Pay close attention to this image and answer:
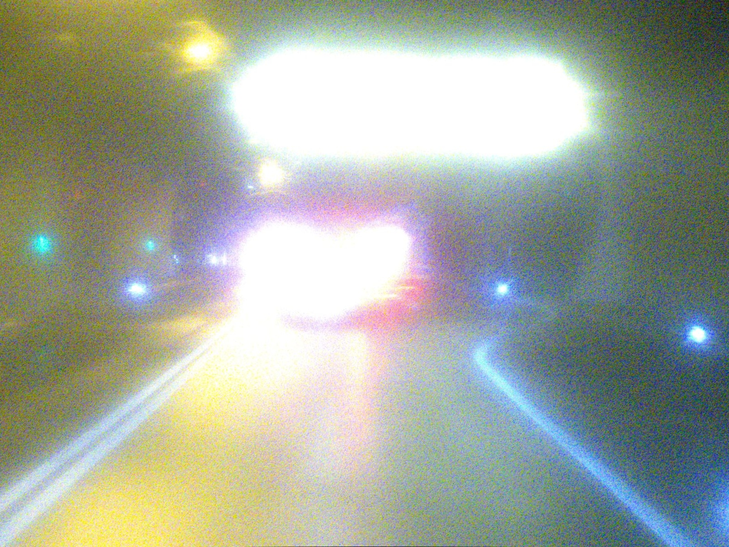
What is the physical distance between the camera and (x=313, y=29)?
3763 centimetres

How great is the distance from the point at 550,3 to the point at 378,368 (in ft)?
31.7

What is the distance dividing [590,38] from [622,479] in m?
28.2

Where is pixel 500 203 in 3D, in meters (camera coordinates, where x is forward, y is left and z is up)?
(38.01, -3.32, 1.71)

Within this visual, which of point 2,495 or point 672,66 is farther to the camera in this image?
point 672,66

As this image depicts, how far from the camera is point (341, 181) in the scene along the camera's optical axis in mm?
38000

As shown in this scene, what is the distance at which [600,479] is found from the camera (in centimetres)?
1030

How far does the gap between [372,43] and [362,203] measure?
12.6 ft

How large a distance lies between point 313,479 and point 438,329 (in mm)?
4696

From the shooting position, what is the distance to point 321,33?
3763 cm

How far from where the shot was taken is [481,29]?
37.7 metres

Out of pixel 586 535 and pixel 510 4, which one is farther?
pixel 510 4

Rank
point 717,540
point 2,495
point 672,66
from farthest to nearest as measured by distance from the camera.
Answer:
1. point 672,66
2. point 2,495
3. point 717,540

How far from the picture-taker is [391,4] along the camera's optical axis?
37569 millimetres

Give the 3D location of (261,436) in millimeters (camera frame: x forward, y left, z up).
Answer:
(37816, 2503, -3922)

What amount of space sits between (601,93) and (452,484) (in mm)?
10051

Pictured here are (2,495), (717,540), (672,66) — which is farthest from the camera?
(672,66)

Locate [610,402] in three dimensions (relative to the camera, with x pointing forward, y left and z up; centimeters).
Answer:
(3781, -596, -310)

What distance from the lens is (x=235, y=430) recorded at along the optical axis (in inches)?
1491

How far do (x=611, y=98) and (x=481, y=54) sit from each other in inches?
130

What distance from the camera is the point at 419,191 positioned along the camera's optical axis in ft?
125

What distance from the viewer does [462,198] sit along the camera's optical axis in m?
38.1

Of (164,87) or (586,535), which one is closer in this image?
(586,535)
